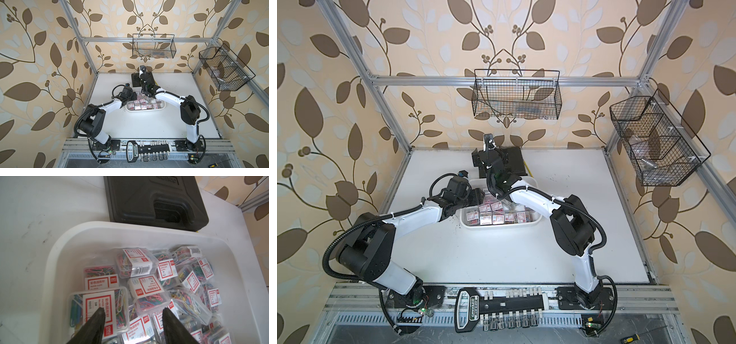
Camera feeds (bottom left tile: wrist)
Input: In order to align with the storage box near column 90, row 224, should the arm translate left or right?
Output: That's left.
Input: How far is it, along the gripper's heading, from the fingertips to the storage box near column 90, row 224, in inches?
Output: The storage box near column 90, row 224: 2.1 in.
